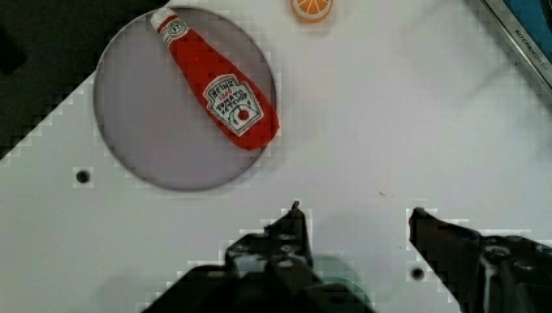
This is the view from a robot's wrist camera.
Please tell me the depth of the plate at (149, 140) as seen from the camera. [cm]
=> approximately 51.8cm
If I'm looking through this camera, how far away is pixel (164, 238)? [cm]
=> approximately 54.6cm
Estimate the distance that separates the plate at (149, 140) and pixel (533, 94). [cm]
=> approximately 52.1cm
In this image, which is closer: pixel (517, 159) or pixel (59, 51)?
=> pixel (517, 159)
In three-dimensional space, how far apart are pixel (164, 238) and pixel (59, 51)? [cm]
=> approximately 105.9cm
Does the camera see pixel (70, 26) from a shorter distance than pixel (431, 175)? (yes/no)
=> no
